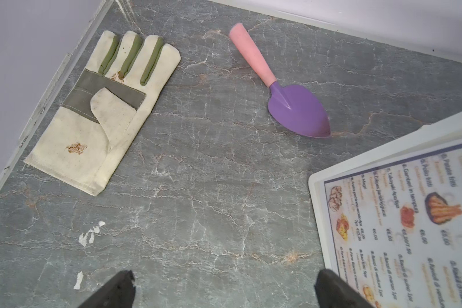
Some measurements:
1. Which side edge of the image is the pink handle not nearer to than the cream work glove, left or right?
left
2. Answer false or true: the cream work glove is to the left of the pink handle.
true
